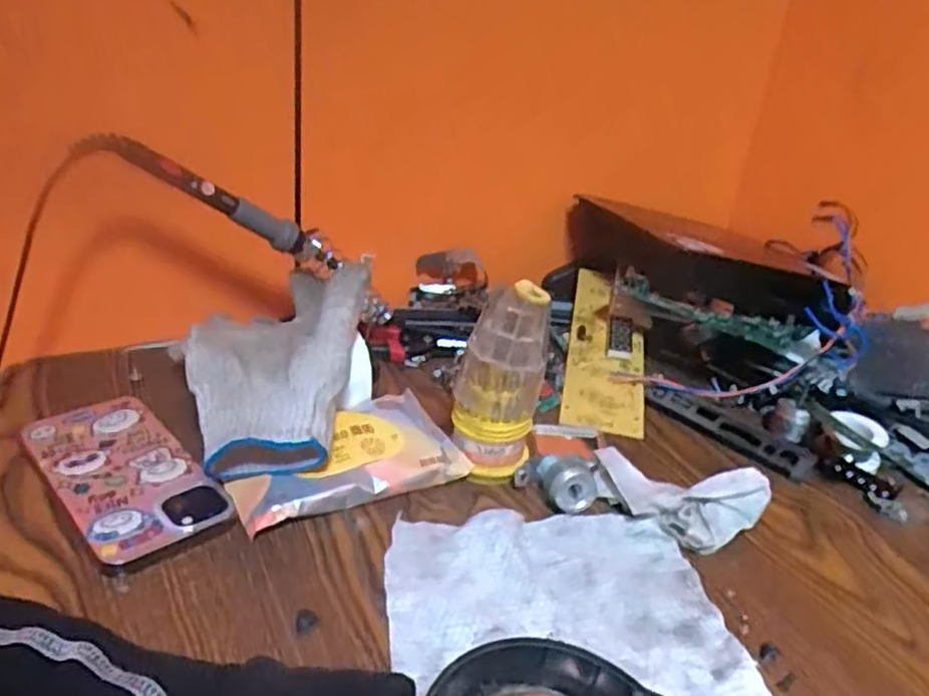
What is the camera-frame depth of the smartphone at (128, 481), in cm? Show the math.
Edge pixels: (82, 407), (172, 545)
Real size parallel to the image plane ≈ 9.7 cm
Size in pixels = sqrt((172 - 82)^2 + (545 - 407)^2) = 165 px
Focal length ≈ 740 px
Distance from the camera = focal length * real size / size in pixels = 740 * 9.7 / 165 = 43.5 cm
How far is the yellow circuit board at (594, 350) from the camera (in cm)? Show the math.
Edge pixels: (599, 272), (579, 427)
Real size parallel to the image plane ≈ 12.7 cm
Size in pixels = sqrt((599 - 579)^2 + (427 - 272)^2) = 156 px
Distance from the camera = focal length * real size / size in pixels = 740 * 12.7 / 156 = 60.2 cm
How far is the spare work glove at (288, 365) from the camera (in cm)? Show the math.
Edge pixels: (295, 270), (295, 473)
Real size parallel to the image plane ≈ 12.9 cm
Size in pixels = 473 - 270 = 203 px
Distance from the camera = focal length * real size / size in pixels = 740 * 12.9 / 203 = 47.0 cm
